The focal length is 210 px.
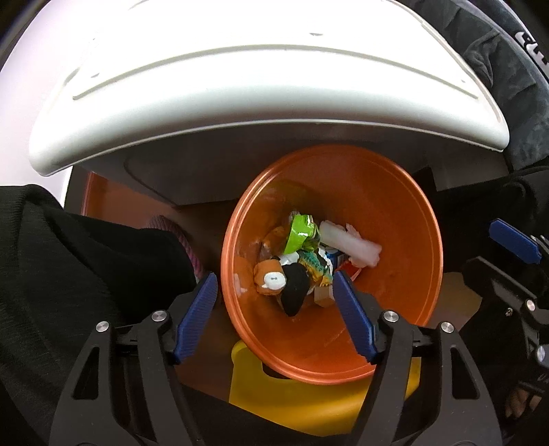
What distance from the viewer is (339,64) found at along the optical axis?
128 millimetres

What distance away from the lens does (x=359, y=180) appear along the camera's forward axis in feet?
0.761

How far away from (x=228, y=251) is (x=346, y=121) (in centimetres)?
13.5

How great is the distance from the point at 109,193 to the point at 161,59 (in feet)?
1.703

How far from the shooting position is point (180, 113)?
0.107m

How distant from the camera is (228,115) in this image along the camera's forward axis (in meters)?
0.114

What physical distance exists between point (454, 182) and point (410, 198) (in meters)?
0.186

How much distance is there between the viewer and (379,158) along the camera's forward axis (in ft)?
0.627

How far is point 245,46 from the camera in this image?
0.409 feet

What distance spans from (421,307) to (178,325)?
0.249m

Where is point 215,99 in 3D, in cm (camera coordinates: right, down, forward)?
(-3.6, -7.5, 10.8)

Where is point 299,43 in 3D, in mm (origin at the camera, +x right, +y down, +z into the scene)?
(21, -156, 132)

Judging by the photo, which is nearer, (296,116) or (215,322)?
(296,116)

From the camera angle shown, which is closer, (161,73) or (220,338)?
(161,73)

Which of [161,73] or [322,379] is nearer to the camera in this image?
[161,73]

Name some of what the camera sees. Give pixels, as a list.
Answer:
- dark fabric [528,45]

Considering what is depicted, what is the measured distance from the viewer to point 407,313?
0.209 m

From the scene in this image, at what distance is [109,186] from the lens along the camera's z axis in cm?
46.5
